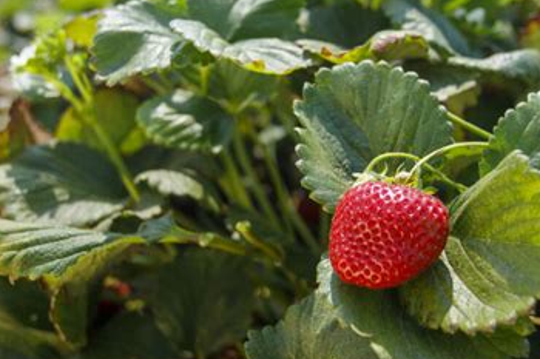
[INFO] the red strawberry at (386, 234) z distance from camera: 36.1 cm
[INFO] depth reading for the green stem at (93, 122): 54.7 cm
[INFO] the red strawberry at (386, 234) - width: 3.7 cm
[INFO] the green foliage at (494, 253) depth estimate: 37.4 cm
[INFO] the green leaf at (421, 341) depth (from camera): 37.3 cm
